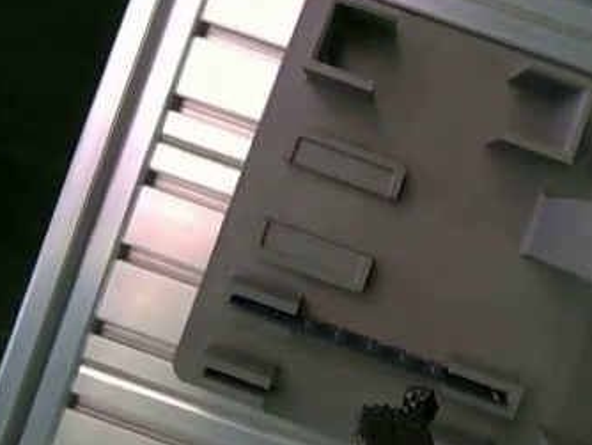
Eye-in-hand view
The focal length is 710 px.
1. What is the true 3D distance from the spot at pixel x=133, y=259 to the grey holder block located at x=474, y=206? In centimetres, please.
17.3 cm
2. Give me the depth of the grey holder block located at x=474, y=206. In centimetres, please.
34.1 cm
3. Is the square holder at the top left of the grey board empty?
Yes, the square holder at the top left looks empty.
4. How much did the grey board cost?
The photo can't show what the grey board cost.
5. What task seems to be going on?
Possibly placing or removing a part in a fixture.
